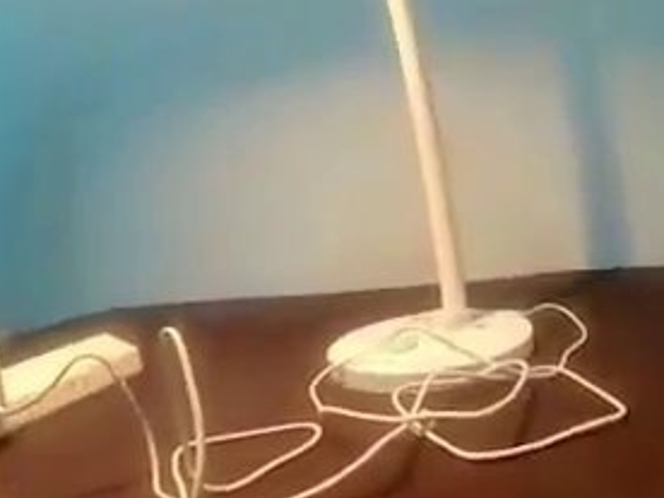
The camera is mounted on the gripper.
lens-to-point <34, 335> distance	76.5 cm
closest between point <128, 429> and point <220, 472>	point <220, 472>
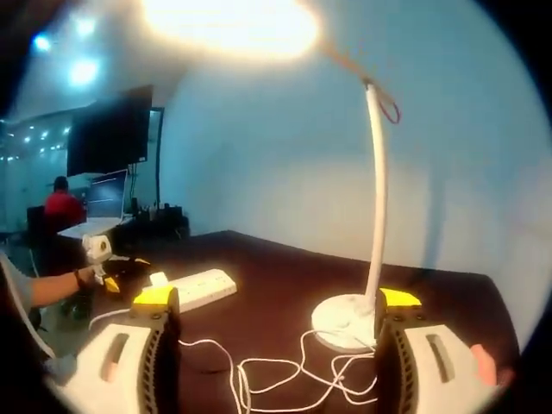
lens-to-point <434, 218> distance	35.5 cm
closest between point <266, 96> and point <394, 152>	point <394, 152>
